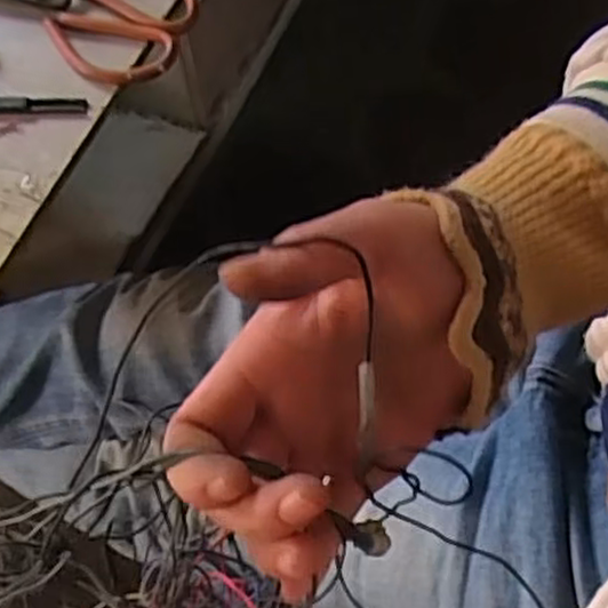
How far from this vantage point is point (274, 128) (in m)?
1.14

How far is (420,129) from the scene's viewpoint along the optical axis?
4.170ft

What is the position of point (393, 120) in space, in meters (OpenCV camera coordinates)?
(0.141, -0.287, 1.260)

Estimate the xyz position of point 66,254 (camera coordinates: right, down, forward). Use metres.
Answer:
(-0.250, -0.053, 0.860)

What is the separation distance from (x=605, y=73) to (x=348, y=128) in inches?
36.36

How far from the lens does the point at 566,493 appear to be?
1.407 feet

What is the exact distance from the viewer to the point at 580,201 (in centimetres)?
29.2

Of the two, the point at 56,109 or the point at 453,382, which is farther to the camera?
the point at 56,109

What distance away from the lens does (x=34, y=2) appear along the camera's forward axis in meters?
0.57

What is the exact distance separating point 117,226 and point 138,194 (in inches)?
1.75

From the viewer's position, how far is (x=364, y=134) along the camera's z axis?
4.088 ft

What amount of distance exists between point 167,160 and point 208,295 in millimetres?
404

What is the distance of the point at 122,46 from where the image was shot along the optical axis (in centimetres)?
56.2

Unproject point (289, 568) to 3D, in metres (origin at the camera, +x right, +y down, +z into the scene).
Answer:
(-0.004, 0.074, 0.230)

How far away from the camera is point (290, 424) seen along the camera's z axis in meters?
0.27

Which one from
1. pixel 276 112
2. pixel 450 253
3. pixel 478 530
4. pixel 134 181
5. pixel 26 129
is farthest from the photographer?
pixel 276 112

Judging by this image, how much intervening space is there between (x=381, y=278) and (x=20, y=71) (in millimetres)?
405

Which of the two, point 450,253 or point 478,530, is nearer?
point 450,253

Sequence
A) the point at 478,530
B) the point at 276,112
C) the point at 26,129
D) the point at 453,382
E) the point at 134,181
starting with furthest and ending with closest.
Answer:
1. the point at 276,112
2. the point at 134,181
3. the point at 26,129
4. the point at 478,530
5. the point at 453,382

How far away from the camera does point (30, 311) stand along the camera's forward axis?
676 millimetres

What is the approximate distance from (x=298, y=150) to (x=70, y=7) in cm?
63.0

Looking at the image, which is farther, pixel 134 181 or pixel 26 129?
pixel 134 181

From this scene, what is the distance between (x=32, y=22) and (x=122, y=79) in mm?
86
